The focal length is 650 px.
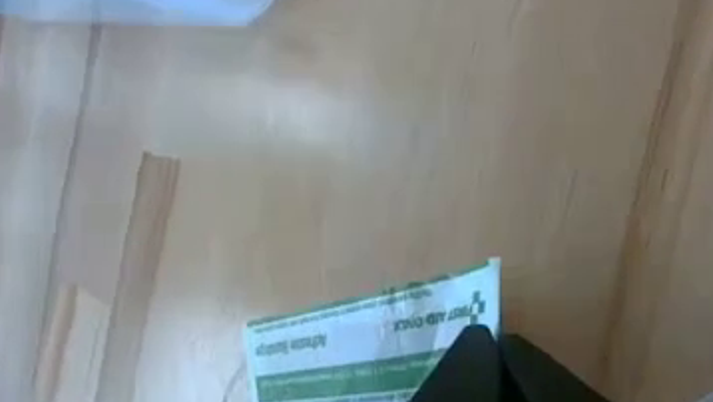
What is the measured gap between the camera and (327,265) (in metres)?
0.163

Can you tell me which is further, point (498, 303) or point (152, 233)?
point (152, 233)

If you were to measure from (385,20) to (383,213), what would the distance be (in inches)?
1.90

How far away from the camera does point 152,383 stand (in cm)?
20.2

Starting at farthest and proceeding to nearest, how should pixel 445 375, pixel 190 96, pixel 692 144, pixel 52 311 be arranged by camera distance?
pixel 52 311, pixel 190 96, pixel 692 144, pixel 445 375

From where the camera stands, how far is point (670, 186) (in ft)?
0.370

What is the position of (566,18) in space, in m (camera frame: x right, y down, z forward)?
(0.044, -0.038, 0.132)

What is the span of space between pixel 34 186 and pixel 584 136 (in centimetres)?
21.7

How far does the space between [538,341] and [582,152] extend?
39 mm

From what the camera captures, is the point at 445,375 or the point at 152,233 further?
the point at 152,233

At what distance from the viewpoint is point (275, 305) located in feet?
0.568

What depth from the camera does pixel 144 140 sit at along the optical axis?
0.222 meters

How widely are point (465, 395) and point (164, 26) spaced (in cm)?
18.3

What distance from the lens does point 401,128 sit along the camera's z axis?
0.155 metres

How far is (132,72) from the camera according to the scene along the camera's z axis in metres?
0.232

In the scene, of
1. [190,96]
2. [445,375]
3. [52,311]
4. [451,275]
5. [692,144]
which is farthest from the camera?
[52,311]

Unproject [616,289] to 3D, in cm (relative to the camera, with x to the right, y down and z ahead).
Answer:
(4.9, 1.7, 11.6)

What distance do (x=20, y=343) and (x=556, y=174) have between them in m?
0.215

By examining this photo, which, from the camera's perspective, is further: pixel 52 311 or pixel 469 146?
pixel 52 311

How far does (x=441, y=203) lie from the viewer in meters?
0.144

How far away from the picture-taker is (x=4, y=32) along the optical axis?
0.985 ft

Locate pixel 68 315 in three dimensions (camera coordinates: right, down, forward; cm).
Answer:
(-9.9, 4.0, 23.6)

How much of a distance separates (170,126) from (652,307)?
157mm
